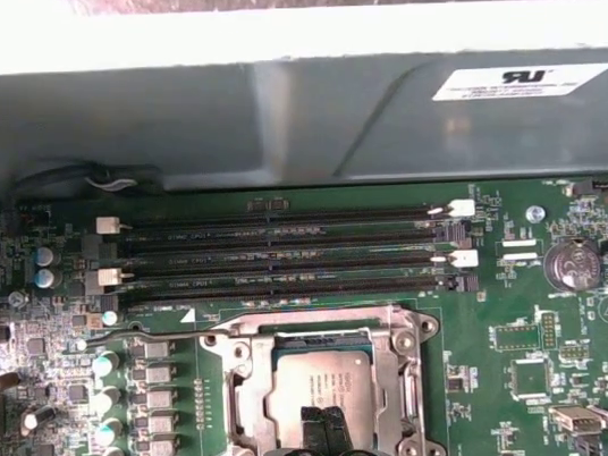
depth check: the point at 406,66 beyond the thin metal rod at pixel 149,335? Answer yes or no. No
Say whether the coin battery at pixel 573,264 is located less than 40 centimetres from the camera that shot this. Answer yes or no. Yes
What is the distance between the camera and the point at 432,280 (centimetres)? About 19.4 centimetres
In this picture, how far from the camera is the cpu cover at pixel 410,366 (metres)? About 0.188 metres
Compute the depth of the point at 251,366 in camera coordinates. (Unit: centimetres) About 18.5 centimetres
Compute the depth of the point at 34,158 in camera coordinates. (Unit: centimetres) About 14.2 centimetres
